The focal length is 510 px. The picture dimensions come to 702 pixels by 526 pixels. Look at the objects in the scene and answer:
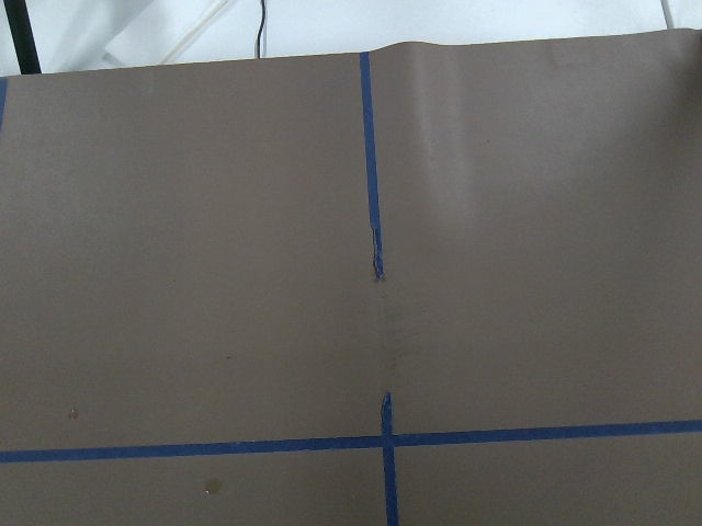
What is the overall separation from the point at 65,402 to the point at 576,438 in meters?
0.465

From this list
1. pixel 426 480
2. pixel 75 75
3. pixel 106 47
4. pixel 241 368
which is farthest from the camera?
pixel 106 47

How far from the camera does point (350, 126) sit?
0.533m

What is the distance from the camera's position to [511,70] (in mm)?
541

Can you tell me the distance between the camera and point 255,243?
505 millimetres

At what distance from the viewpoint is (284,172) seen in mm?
523

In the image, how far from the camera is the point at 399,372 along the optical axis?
46.8 cm

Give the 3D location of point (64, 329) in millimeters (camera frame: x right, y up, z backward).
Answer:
(-278, -61, -492)

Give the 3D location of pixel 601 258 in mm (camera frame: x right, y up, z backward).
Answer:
(239, 8, -487)

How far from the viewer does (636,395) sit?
454 mm

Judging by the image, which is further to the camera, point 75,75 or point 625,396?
point 75,75

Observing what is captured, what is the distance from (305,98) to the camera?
1.784ft

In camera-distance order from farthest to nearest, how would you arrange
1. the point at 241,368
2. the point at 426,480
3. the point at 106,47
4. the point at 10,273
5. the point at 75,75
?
1. the point at 106,47
2. the point at 75,75
3. the point at 10,273
4. the point at 241,368
5. the point at 426,480

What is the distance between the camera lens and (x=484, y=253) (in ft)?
1.617

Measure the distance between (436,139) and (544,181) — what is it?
0.116m

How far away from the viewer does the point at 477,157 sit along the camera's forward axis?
518 mm

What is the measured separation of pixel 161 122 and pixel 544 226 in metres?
0.409

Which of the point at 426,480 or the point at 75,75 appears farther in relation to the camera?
the point at 75,75

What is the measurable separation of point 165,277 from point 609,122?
0.474 metres

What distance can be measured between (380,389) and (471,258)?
0.500 feet

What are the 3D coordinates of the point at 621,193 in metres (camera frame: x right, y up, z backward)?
(0.266, 0.072, -0.502)
